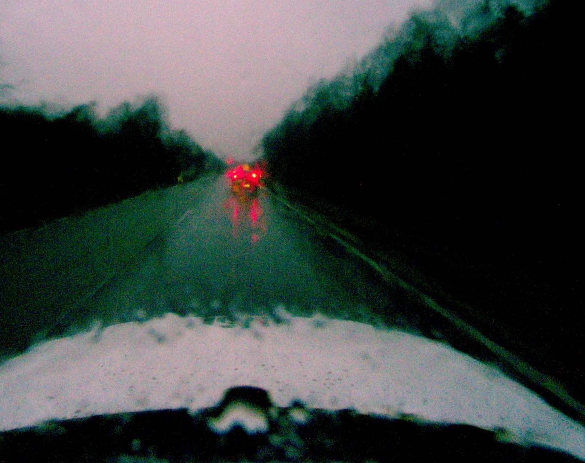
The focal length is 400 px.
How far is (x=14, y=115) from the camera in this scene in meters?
18.3

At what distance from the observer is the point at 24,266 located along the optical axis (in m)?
5.94

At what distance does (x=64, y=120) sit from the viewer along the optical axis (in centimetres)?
2204

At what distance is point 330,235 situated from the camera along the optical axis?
9491 mm

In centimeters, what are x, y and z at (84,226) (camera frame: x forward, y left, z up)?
(998, 551, 7)

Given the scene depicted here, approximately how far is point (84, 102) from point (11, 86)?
1523 cm

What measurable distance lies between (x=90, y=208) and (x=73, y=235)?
21.8 feet

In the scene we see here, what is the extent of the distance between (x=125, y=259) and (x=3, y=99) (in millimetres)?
17363

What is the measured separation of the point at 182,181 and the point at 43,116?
26138 millimetres

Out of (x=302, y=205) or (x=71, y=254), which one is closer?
(x=71, y=254)

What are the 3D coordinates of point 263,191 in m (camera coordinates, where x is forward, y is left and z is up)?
(23.49, 1.74, 2.31)

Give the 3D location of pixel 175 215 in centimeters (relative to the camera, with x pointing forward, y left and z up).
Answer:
(1238, 373, 47)

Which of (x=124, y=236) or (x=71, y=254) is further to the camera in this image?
(x=124, y=236)

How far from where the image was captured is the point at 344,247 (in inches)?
318

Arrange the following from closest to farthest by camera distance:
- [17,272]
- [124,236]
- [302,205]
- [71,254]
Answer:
1. [17,272]
2. [71,254]
3. [124,236]
4. [302,205]

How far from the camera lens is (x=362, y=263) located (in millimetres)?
6971

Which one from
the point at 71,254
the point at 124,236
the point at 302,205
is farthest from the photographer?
the point at 302,205

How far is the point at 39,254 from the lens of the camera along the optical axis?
672 centimetres

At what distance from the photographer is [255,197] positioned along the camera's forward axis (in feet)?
76.8

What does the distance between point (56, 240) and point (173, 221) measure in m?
3.41

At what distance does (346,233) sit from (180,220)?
15.9 feet

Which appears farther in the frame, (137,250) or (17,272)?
(137,250)

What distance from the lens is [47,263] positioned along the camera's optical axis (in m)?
6.18
